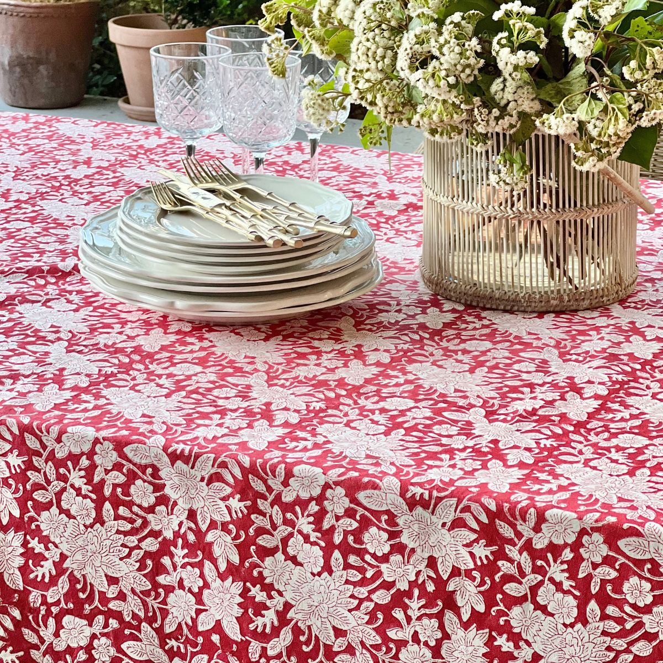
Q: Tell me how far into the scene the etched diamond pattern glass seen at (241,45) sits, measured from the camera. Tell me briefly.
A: Close to 1.55 m.
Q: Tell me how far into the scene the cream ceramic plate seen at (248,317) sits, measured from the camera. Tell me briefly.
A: Close to 1.21 m.
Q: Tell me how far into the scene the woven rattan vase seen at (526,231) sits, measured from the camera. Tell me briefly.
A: Close to 1.23 m.
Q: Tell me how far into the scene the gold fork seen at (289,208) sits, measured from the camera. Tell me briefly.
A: Close to 1.30 m.
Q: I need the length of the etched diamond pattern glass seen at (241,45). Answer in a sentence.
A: That's around 0.17 m.
